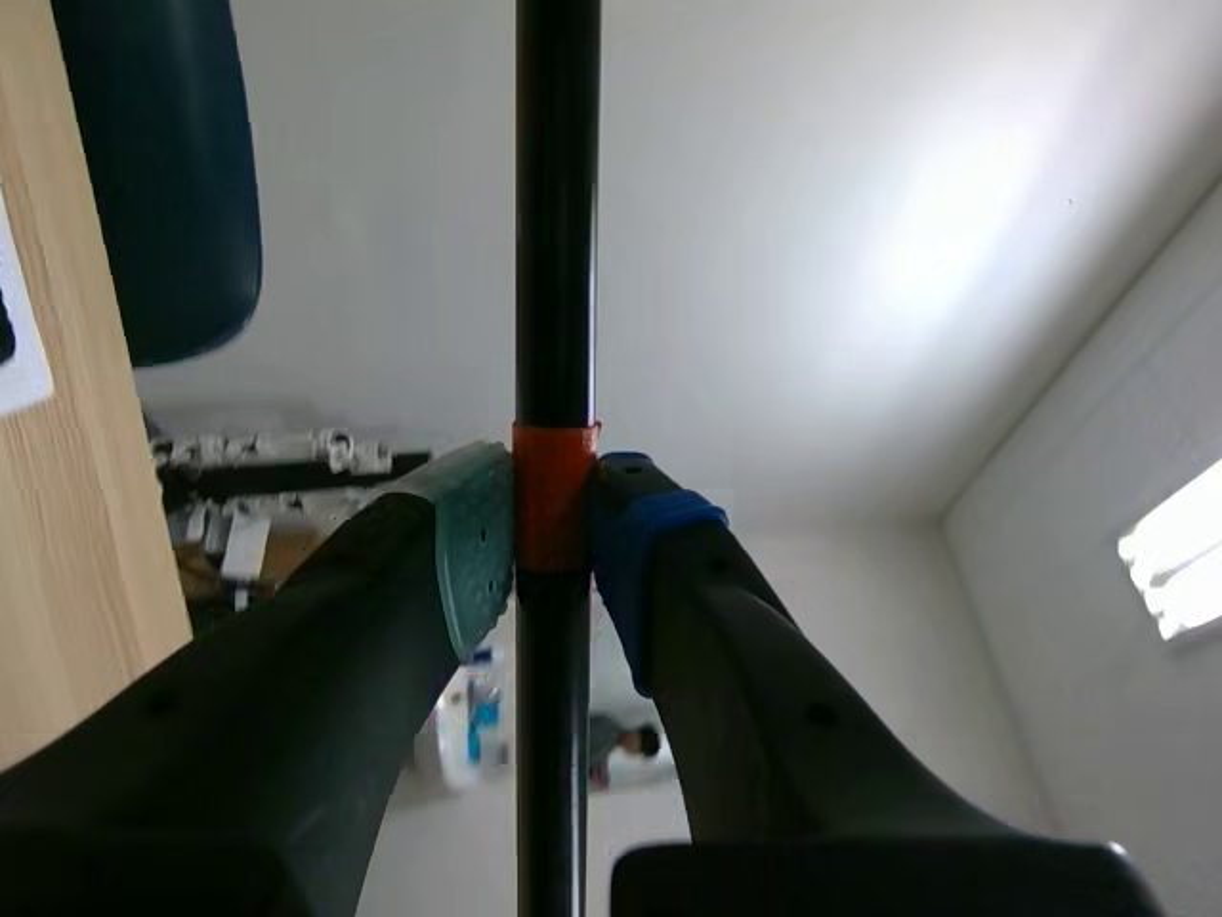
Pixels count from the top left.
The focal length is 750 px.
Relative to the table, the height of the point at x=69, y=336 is 0.0 centimetres.
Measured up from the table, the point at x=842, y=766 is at 33.9 centimetres.
